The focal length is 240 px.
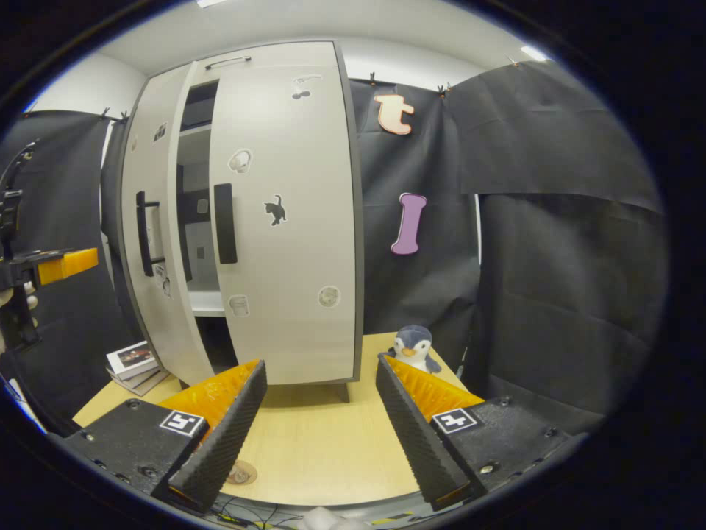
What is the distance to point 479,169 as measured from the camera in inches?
32.29

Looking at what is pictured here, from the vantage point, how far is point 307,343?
0.444 metres

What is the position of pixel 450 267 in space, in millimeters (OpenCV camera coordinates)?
(461, 11, 1045)

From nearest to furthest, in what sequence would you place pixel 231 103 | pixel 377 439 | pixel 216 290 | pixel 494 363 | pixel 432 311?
pixel 231 103, pixel 377 439, pixel 216 290, pixel 494 363, pixel 432 311

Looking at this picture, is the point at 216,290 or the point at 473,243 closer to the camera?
the point at 216,290

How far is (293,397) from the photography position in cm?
55.2

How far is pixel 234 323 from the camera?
39.4 cm

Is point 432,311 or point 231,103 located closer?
point 231,103

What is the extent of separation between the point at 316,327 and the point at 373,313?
0.630 meters

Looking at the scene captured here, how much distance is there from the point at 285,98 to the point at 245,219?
0.899ft

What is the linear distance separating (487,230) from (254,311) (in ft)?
3.071

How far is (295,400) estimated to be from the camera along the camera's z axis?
54.0cm

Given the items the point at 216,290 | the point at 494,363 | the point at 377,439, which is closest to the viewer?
the point at 377,439

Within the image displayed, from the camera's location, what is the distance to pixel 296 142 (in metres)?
0.345

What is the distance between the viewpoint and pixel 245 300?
1.279ft

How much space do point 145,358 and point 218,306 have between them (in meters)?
0.415

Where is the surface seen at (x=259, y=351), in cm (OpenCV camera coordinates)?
(-18.6, 20.1, 42.3)

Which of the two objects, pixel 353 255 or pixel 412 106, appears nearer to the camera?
pixel 353 255

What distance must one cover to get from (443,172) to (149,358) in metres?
1.394

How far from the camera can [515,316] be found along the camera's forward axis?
0.746 m

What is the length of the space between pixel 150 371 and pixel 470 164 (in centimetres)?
150.0

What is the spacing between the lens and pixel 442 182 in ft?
3.118

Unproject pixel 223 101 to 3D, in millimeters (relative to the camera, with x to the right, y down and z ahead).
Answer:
(-219, -348, 283)
